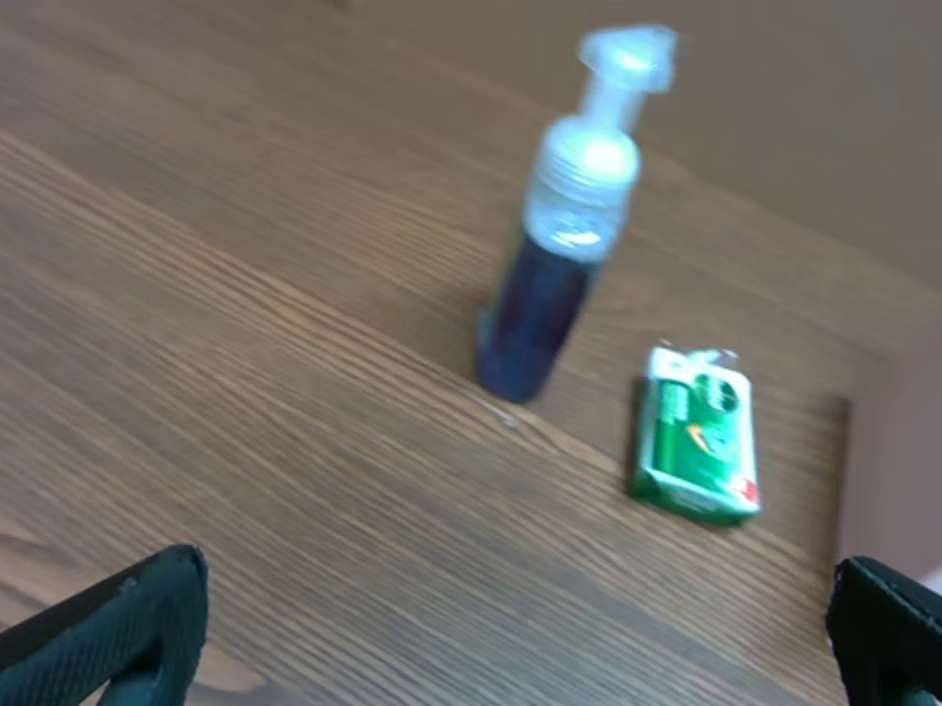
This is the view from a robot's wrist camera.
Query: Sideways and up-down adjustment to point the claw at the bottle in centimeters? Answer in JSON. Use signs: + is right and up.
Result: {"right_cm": 2.5, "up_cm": 2.4}
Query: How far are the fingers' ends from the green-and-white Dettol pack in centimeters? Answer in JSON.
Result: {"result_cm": 20.7}
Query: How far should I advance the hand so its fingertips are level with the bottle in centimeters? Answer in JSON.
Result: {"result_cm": 19.1}
